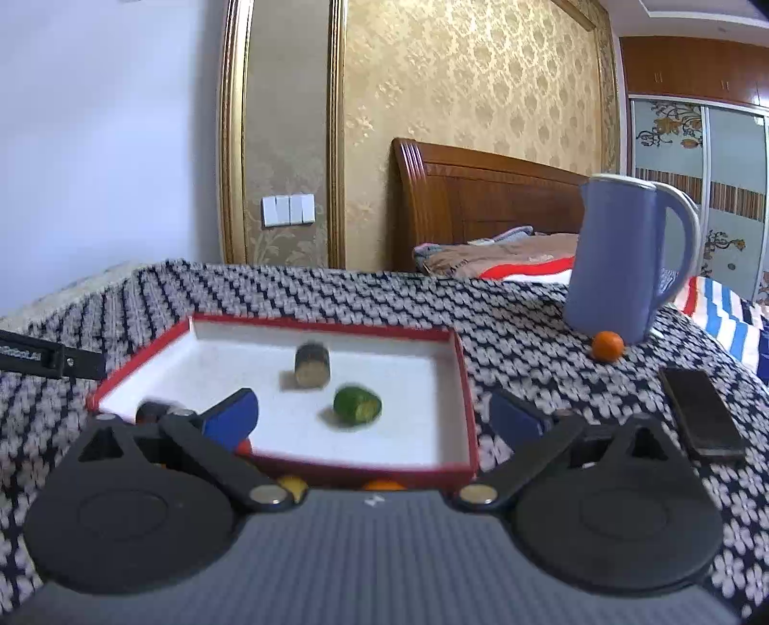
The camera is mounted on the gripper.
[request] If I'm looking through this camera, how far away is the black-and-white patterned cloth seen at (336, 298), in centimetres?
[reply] I'd say 57.4 cm.
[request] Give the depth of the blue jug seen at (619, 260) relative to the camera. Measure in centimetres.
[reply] I'd estimate 40.5 cm.
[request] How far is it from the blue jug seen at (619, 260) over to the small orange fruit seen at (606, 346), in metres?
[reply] About 0.130 m, straight-line.
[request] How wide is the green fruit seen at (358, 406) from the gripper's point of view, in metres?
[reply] Best guess: 0.040 m.
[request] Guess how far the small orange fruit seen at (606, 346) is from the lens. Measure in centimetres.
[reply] Approximately 36.7 cm.
